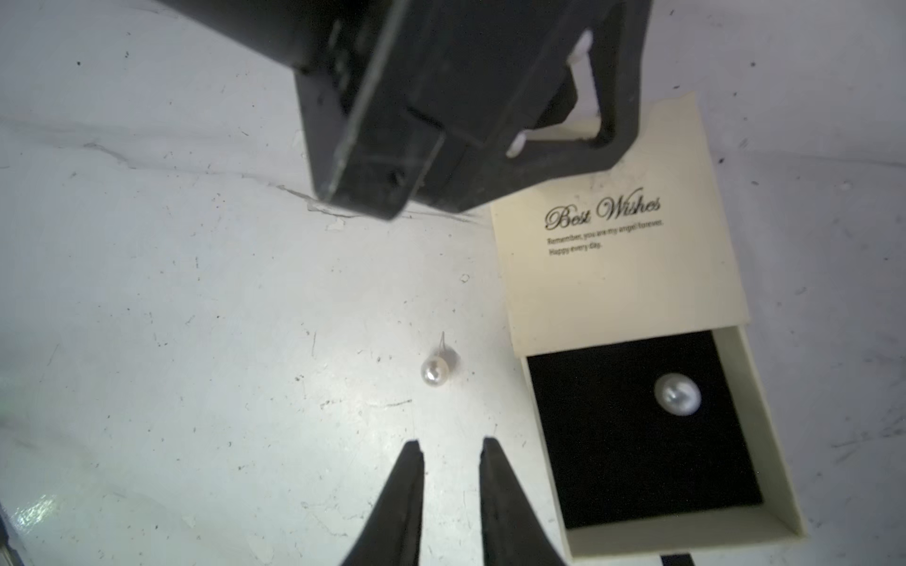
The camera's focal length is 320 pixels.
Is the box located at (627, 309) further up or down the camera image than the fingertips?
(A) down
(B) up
B
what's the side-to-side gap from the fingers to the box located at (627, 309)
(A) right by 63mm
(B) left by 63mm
A
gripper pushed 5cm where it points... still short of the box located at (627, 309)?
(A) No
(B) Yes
A
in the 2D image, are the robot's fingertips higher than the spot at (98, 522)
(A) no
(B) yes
B
